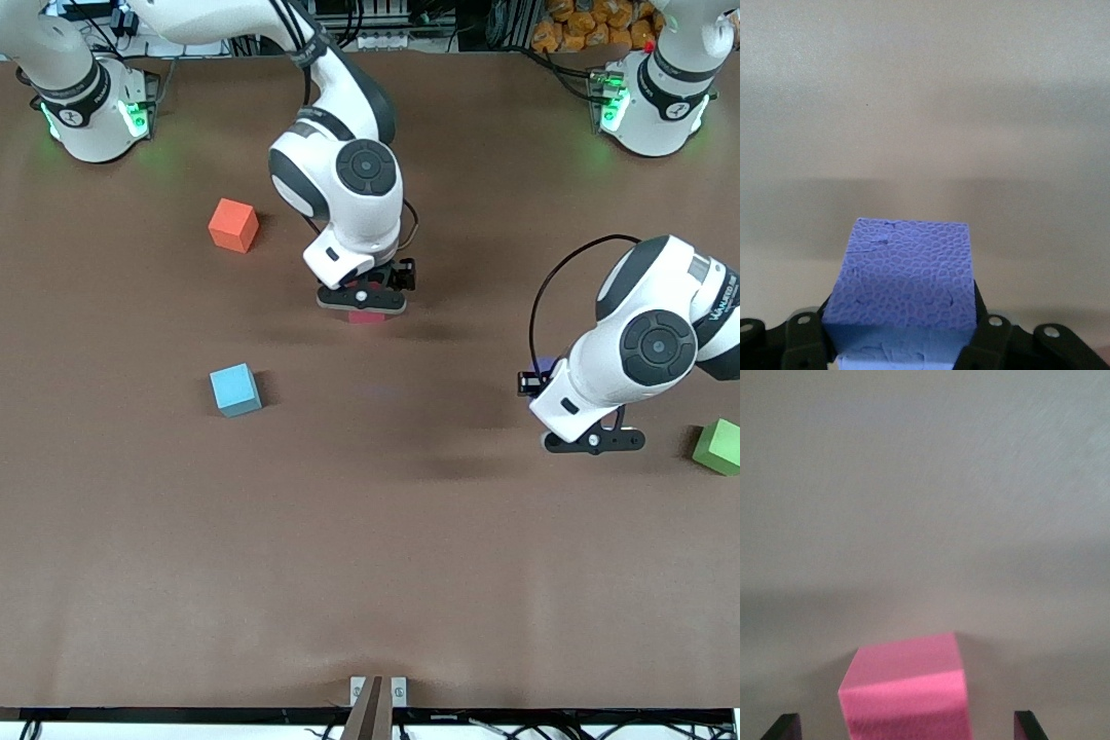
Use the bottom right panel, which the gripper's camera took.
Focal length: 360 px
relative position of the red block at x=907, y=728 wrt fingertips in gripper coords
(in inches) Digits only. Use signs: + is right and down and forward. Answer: (0.0, 0.1, -0.3)
